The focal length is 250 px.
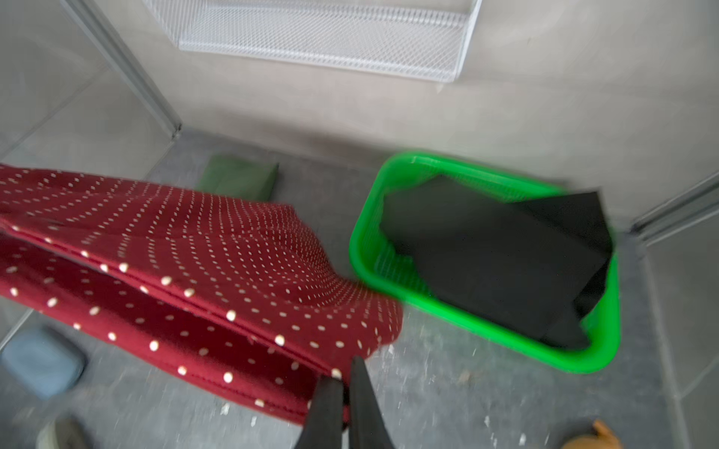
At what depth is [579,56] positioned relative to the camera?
32.9 centimetres

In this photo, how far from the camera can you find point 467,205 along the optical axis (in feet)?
1.348

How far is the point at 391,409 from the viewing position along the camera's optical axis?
15.29 inches

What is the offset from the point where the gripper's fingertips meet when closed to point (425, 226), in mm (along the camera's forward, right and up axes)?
(308, 126, 48)

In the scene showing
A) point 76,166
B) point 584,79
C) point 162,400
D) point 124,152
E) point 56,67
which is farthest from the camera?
point 124,152

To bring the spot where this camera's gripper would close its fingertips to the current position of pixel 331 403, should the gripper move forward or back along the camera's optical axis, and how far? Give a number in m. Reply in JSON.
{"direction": "back", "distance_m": 0.024}

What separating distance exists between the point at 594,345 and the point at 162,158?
3.110 ft

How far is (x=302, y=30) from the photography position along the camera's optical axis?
0.359 meters

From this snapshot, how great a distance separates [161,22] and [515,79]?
52.5 centimetres

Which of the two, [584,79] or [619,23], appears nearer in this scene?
[619,23]

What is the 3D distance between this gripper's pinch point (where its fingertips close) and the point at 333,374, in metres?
0.014

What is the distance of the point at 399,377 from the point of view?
40.7cm

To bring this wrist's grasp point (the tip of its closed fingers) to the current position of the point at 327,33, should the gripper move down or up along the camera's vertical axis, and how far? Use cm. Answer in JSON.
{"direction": "up", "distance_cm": 29.8}

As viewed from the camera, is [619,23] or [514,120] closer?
[619,23]

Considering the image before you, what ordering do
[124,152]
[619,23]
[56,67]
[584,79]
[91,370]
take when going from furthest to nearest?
[124,152] → [56,67] → [91,370] → [584,79] → [619,23]

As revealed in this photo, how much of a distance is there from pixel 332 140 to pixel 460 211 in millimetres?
337

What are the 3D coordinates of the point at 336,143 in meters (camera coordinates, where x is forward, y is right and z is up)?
(0.603, -0.025, 0.181)

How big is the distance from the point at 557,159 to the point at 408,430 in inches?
19.56

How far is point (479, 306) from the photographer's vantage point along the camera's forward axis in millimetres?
357

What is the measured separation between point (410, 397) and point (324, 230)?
319mm

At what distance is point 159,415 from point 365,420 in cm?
52.4

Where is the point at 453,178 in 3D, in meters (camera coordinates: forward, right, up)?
(0.458, 0.195, 0.079)

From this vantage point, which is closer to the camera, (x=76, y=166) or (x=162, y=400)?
(x=162, y=400)

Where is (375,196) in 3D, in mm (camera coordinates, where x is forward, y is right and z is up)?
(453, 51, 47)

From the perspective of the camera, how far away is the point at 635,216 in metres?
0.489

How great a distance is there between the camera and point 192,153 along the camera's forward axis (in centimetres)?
68.1

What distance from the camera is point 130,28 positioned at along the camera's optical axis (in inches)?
21.63
